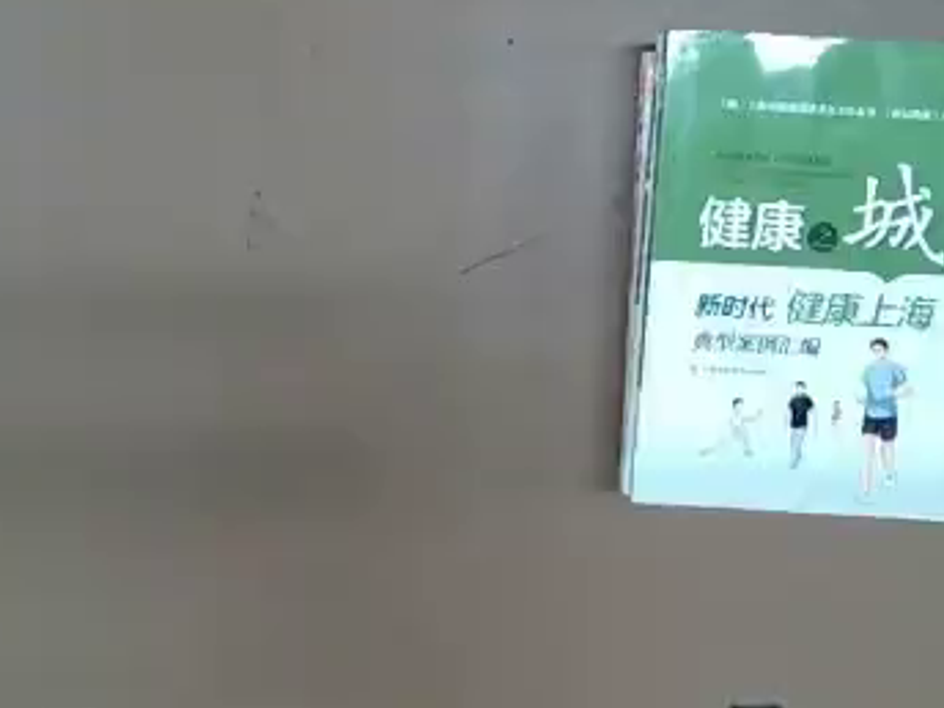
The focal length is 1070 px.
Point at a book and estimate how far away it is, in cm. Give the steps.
Pixel: (819, 179)
Endpoints: (805, 510), (831, 39)
Apparent size = sqrt((831 - 805)^2 + (510 - 39)^2) = 472 px
True size: about 23.8 cm
Distance from the camera = focal length * true size / apparent size = 1070 * 23.8 / 472 = 54.0 cm
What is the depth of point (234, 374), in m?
0.583
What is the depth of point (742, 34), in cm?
51.4
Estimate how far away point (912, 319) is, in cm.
53.8
